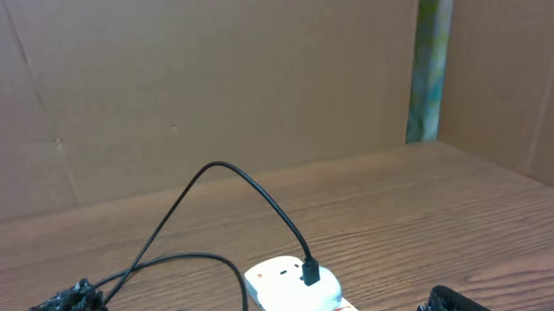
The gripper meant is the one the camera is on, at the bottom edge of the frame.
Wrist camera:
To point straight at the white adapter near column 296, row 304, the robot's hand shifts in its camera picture down.
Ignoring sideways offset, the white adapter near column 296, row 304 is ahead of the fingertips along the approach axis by 5.0 inches.
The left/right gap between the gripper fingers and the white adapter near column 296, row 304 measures 0.9 inches right.
